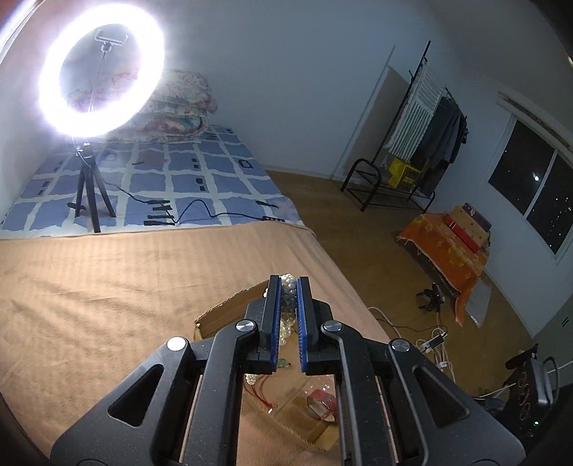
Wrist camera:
The point at (307, 57) is at a depth of 1.24 meters.
The point at (159, 121) has a depth from the camera of 0.76 meters.
Going straight from the point at (307, 57) to the point at (97, 255) covers 1.69 meters.
Looking at the point at (320, 400) and the point at (97, 255), the one further back is the point at (97, 255).
As the crow flies, the point at (320, 400) to the point at (364, 181) is 2.42 meters.
The estimated depth of the point at (332, 159) from the camera is 2.06 meters.
The point at (470, 148) has a depth from the camera of 2.02 meters.
The point at (364, 181) lies at roughly 2.36 meters from the camera.
